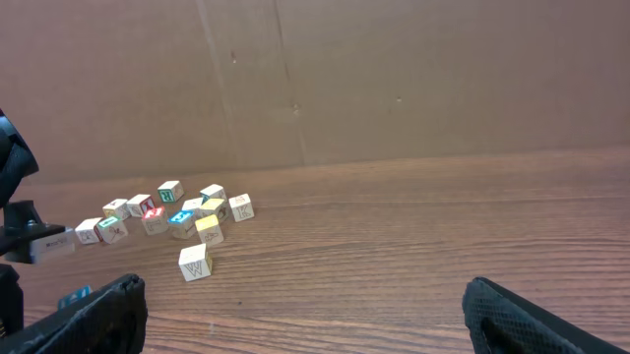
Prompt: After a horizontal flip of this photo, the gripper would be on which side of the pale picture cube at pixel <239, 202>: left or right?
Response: Left

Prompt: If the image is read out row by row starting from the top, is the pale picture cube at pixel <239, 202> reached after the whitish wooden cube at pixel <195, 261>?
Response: No

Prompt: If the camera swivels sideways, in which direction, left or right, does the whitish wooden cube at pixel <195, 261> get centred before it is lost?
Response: Left

